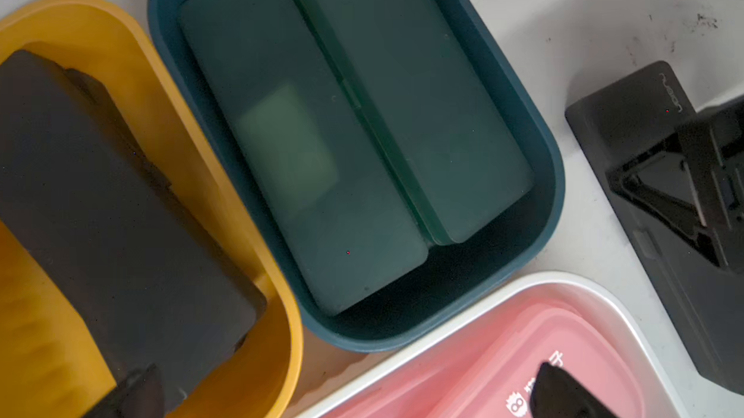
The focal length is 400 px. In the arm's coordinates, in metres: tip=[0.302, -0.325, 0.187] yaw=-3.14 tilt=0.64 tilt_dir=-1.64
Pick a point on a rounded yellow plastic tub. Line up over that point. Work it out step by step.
Rounded yellow plastic tub: pixel (24, 376)
Going straight down, the gripper lands at: (336, 301)
Gap right in the image ~ -0.173 m
Gap up in the image ~ -0.040 m
Image right, in the arm's axes = (cos(yaw), sin(yaw)) = (cos(-3.14), sin(-3.14)) = (-1.000, -0.002)
Image up, in the arm's axes = (-sin(yaw), cos(yaw)) = (0.002, -1.000)
Move = gap right * image right + gap up * image up = -0.173 * (-1.000, -0.002) + (-0.040) * (0.002, -1.000) = (0.173, 0.040) m
New position = tip + move = (0.302, -0.325) + (0.173, 0.040) = (0.475, -0.285) m
Length of the move = sqrt(0.173**2 + 0.040**2) = 0.178 m
Lined up to begin with (within 0.02 m)? 0.178 >= 0.02, so no
